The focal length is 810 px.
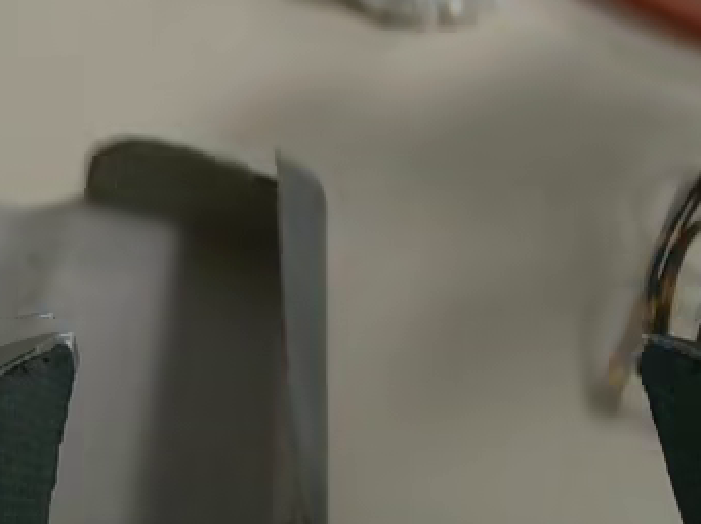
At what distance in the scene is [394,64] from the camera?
11.56 inches

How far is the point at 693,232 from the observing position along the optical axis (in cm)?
25.9

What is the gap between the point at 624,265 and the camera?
240mm

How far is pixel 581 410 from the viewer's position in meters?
0.195

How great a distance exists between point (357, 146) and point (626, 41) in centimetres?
16.3

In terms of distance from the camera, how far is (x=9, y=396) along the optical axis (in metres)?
0.080

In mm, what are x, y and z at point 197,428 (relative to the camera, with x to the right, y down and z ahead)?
(-30, 33, 159)

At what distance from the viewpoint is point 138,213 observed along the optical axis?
0.199 metres

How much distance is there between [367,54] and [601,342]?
13.8 centimetres

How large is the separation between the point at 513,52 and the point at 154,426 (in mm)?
225

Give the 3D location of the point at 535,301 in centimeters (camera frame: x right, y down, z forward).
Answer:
(4.9, 1.1, 21.9)

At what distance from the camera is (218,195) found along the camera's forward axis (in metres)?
0.189

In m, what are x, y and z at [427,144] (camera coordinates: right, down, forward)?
(0.024, -0.037, 0.262)

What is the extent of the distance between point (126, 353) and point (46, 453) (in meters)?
0.081

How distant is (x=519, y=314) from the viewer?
214 mm

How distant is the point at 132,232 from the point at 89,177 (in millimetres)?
17

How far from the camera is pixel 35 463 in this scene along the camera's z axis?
0.281ft
